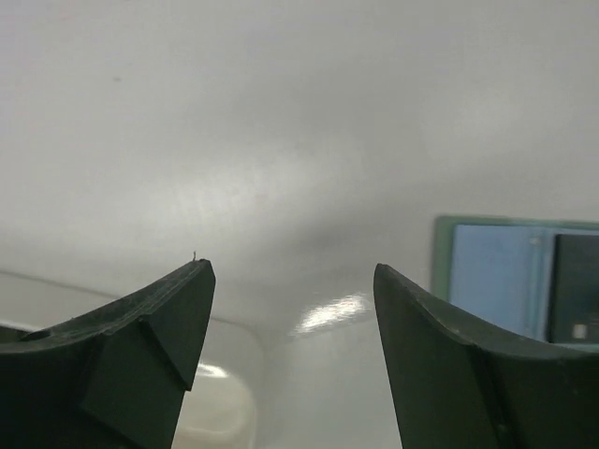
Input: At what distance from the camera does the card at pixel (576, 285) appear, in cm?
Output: Approximately 28.3 cm.
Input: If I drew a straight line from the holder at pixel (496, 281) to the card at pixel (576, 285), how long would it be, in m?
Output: Approximately 0.062 m.
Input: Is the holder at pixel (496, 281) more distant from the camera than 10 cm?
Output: Yes.
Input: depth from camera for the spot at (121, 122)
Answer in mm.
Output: Approximately 284 mm.
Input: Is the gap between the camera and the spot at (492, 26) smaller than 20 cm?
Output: No.
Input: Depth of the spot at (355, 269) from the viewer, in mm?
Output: Approximately 290 mm.
